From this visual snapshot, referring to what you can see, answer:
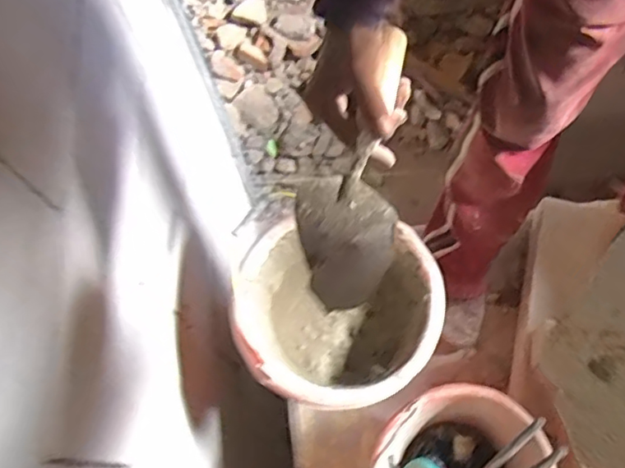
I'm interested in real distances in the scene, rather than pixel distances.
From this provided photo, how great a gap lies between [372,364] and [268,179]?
117.0cm

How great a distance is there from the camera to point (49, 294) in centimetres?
56.1

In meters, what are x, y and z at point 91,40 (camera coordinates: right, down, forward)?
(-0.256, -0.229, 0.724)

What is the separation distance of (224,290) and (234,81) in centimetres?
106.6

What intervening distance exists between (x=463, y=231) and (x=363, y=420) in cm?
35.9

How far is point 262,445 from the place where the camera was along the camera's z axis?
5.142 feet

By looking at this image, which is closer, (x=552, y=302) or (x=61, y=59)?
(x=61, y=59)

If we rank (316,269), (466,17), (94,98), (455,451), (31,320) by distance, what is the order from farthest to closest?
1. (466,17)
2. (455,451)
3. (94,98)
4. (31,320)
5. (316,269)

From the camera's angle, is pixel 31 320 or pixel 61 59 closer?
pixel 31 320

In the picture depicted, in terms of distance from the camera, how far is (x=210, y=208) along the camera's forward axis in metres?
1.641

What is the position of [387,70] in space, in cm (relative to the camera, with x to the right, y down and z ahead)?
(7.2, -15.6, 54.7)

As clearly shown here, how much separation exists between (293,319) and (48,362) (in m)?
0.429

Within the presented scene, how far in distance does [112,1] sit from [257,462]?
1.155 metres

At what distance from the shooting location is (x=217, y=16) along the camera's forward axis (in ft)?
7.166

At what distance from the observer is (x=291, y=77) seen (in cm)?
213.8

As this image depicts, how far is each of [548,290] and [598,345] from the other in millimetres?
711

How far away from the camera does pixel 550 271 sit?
946 millimetres

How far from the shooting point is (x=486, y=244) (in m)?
0.860

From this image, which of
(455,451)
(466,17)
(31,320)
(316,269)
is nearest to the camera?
(316,269)

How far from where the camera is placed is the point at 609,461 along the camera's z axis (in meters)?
0.279

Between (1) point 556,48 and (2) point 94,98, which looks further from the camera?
(2) point 94,98

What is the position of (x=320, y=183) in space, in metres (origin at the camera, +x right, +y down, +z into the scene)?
(0.009, -0.044, 0.512)

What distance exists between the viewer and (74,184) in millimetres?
628
